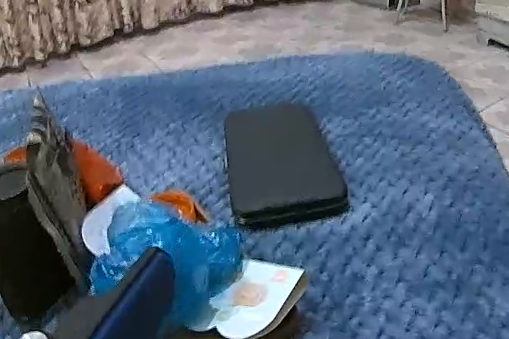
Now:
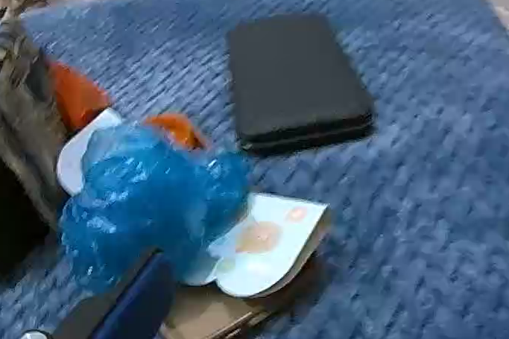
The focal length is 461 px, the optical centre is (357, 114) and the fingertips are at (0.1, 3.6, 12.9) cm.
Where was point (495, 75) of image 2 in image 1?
[457, 158]
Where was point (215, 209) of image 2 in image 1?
[215, 271]
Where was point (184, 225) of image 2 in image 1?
[191, 282]
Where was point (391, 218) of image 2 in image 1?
[359, 281]
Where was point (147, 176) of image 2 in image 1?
[162, 244]
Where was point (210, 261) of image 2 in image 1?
[211, 312]
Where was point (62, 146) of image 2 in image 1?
[85, 214]
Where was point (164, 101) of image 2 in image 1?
[169, 179]
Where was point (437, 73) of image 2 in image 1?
[404, 158]
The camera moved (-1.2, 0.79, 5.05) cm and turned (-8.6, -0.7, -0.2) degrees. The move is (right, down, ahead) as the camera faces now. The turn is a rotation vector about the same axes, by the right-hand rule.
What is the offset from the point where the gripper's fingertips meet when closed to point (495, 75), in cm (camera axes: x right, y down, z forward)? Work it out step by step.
In image 1: (457, 158)
Lens distortion: too large to triangulate
Depth ≈ 31.5 cm
Right of the camera ≈ 9.8 cm
Down from the camera ≈ -2.7 cm
Offset = (right, down, depth) - fingertips = (9.8, -2.7, 31.5) - (0.1, 3.6, 12.9) = (9.7, -6.3, 18.6) cm
Between the fingers? no
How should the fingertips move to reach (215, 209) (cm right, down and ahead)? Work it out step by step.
In image 1: (215, 271)
Lens distortion: too large to triangulate
Depth ≈ 18.2 cm
Right of the camera ≈ -5.9 cm
Down from the camera ≈ 4.0 cm
Offset = (right, down, depth) - fingertips = (-5.9, 4.0, 18.2) - (0.1, 3.6, 12.9) = (-6.0, 0.4, 5.3) cm
Between the fingers? no
